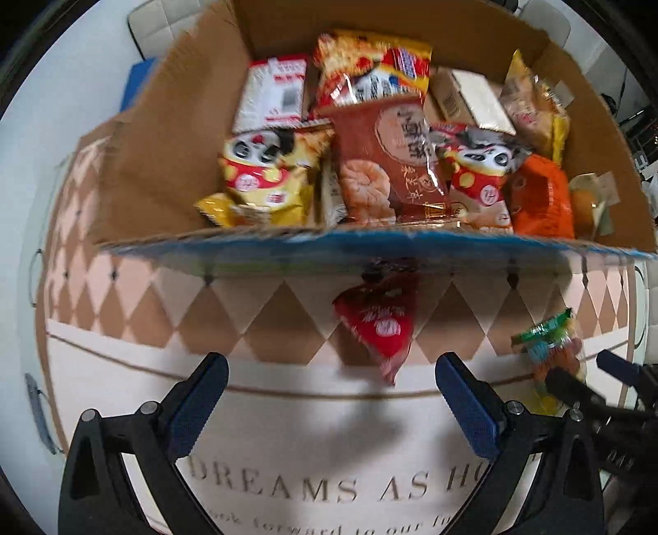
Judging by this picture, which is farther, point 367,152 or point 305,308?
point 305,308

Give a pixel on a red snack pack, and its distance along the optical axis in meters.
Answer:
[378,329], 0.138 meters

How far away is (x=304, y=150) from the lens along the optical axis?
0.128 metres

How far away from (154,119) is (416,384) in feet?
0.762

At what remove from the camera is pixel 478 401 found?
72 millimetres

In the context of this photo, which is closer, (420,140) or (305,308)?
(420,140)

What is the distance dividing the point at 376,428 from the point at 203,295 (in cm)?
15.8

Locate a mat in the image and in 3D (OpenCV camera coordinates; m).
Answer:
(288, 412), at (-0.029, 0.090, 0.160)

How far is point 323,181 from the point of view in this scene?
0.137m

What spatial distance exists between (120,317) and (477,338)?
302 mm

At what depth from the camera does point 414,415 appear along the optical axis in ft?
0.517

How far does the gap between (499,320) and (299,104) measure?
0.230m

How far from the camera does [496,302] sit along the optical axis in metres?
0.161

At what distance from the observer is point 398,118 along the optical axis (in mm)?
119

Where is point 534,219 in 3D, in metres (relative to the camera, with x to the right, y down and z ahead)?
(0.132, -0.041, 0.121)

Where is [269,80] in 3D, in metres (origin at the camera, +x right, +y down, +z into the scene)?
(-0.054, -0.182, 0.169)

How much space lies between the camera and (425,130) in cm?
11.7

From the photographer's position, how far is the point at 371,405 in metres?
0.159

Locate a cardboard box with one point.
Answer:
(329,245)
